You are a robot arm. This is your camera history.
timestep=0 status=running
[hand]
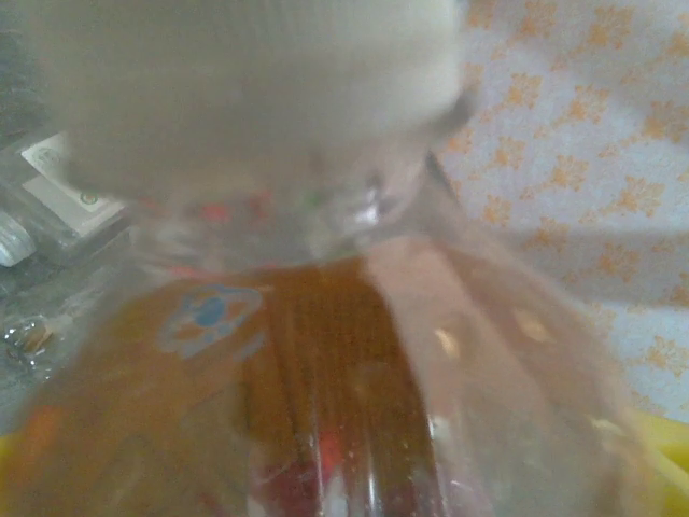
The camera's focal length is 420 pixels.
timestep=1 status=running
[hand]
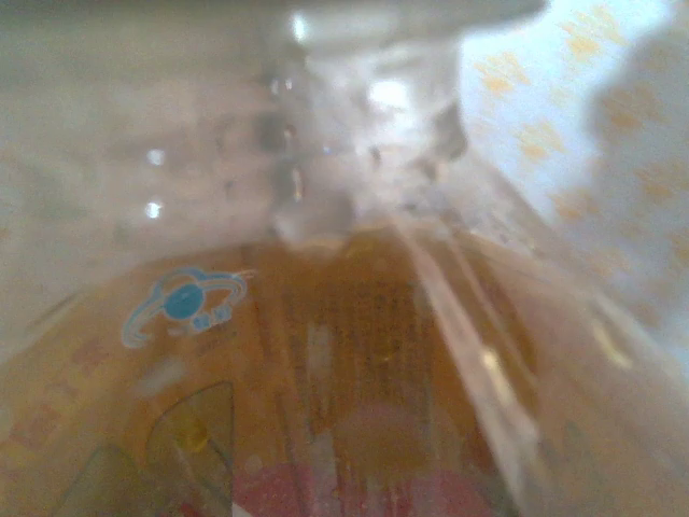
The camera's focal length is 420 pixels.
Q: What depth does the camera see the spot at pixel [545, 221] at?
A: 22 inches.
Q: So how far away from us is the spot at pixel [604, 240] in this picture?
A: 21 inches.
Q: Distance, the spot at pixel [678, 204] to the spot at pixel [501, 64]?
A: 10 inches.
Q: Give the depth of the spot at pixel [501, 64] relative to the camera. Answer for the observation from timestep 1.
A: 19 inches.
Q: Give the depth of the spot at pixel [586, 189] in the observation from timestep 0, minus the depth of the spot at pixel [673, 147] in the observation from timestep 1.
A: 5 inches.
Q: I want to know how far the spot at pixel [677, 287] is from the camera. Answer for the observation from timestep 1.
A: 21 inches.
